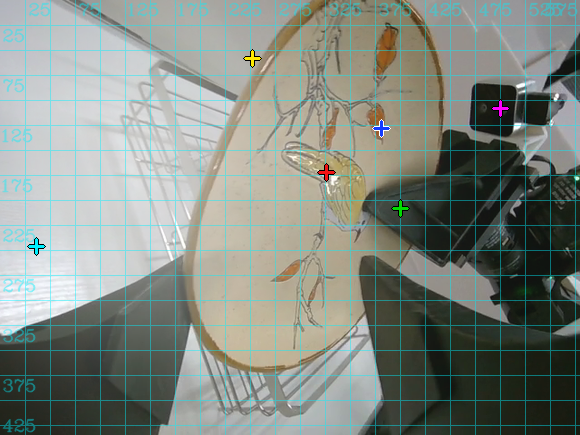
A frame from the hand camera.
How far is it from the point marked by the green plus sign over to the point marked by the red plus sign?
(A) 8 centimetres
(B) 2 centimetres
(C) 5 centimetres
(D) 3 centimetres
A
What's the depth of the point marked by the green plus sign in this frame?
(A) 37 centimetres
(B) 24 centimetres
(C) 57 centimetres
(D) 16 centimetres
B
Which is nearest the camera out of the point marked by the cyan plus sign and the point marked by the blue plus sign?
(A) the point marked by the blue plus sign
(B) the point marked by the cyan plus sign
A
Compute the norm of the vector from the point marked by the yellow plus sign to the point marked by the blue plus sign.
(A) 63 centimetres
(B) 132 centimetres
A
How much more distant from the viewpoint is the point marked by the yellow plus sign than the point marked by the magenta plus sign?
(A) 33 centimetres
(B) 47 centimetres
B
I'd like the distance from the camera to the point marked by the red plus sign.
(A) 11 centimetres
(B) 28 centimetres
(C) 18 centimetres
C
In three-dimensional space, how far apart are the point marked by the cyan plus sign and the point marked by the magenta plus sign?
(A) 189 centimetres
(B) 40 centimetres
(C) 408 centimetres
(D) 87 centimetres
B
